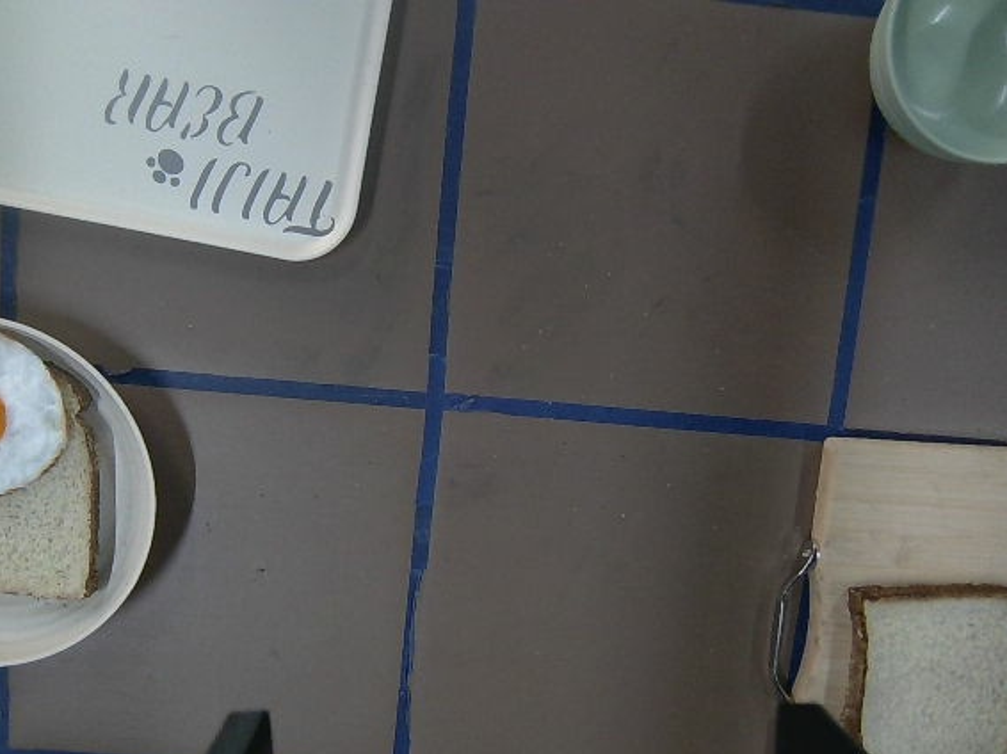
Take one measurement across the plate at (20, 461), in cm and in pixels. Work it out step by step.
Real size ≈ 19.6 cm
Endpoints: (20, 324), (20, 662)
Apparent size = 662 − 324 = 338 px
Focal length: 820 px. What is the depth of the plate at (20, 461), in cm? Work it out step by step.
Depth = focal length × real size / apparent size = 820 × 19.6 / 338 = 47.6 cm
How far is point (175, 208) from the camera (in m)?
0.46
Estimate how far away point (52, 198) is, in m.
0.46
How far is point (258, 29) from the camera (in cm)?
45.0
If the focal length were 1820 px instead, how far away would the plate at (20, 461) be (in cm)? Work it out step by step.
Depth = focal length × real size / apparent size = 1820 × 19.6 / 338 = 105.5 cm
